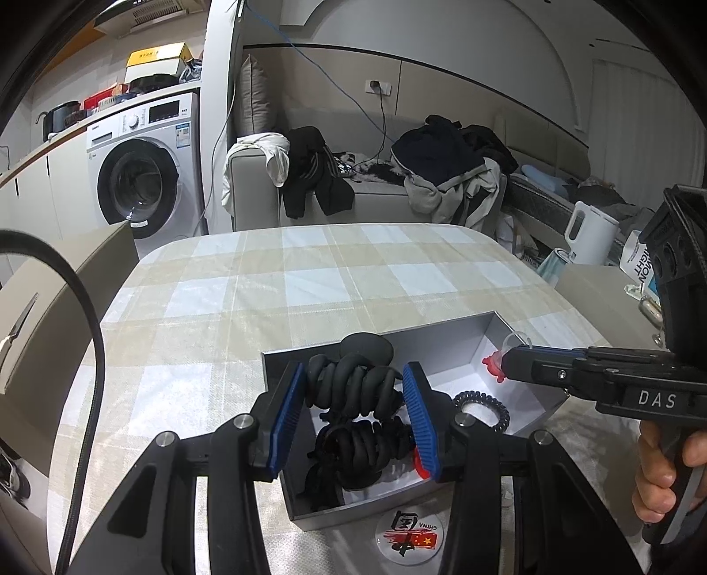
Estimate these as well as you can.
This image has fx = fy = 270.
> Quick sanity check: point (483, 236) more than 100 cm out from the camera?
No.
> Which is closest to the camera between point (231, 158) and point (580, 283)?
Point (580, 283).
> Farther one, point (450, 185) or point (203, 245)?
Point (450, 185).
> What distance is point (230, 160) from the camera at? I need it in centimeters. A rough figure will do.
Around 82 cm.
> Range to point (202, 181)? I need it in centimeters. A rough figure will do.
Around 101 cm.
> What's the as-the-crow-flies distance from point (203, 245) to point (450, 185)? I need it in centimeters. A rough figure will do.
Around 107 cm.
